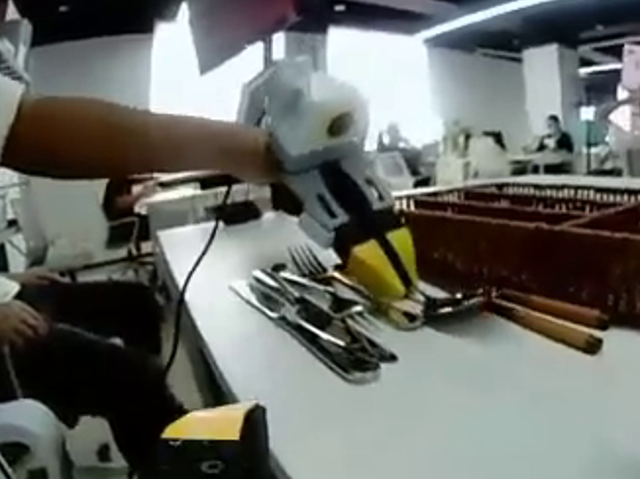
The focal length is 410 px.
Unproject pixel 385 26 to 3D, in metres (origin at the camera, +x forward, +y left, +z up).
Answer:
(4.956, -0.706, 2.810)

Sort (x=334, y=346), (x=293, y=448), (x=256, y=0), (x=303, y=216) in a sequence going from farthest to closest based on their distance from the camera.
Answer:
1. (x=256, y=0)
2. (x=303, y=216)
3. (x=334, y=346)
4. (x=293, y=448)

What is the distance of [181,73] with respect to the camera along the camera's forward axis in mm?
4299

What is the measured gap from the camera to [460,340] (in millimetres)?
220

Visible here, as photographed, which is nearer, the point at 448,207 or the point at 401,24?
the point at 448,207

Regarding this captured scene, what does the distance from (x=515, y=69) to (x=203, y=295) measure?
6.54m

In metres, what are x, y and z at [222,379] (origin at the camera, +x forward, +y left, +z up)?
(0.226, 0.060, -0.078)

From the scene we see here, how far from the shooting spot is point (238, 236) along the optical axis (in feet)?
2.20

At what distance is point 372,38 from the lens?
16.359ft

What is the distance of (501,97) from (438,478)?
6383 millimetres

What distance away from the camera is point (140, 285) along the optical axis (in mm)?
1116

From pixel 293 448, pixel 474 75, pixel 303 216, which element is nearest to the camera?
pixel 293 448

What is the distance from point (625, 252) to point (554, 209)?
0.778 ft

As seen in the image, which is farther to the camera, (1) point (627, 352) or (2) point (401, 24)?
(2) point (401, 24)

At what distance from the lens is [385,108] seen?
5.12m

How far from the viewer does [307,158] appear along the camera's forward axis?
320mm

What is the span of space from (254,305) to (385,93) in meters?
5.22

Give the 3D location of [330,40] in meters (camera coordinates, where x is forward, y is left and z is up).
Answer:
(4.849, 0.001, 2.483)

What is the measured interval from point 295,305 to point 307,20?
5136 mm

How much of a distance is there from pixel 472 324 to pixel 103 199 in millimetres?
4121

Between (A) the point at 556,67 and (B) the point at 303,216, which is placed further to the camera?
(A) the point at 556,67

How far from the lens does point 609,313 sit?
0.640 ft

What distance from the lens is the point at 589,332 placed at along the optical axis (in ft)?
0.63
